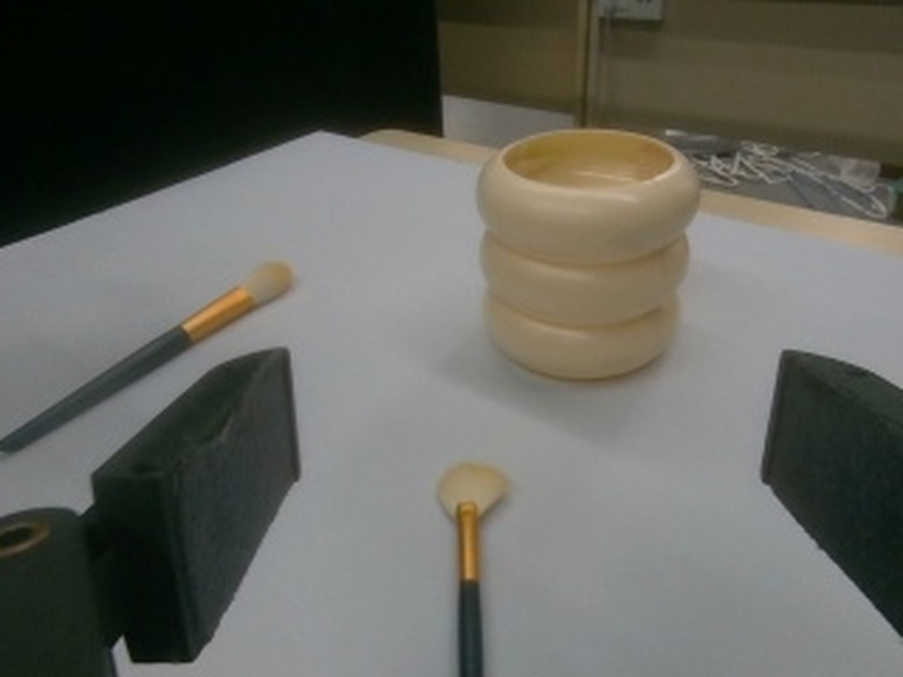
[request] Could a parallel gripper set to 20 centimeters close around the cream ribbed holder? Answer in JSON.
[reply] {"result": true}
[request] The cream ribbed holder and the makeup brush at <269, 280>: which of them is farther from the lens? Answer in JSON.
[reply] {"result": "makeup brush"}
